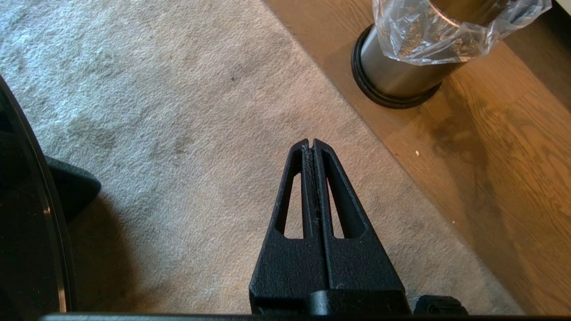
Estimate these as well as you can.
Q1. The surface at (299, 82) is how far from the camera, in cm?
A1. about 70.9 centimetres

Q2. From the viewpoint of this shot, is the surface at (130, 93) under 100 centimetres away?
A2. yes

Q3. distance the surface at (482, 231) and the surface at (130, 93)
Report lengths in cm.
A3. about 89.2 centimetres

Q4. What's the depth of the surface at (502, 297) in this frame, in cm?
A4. about 66.3 centimetres

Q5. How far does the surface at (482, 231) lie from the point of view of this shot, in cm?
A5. about 68.3 centimetres

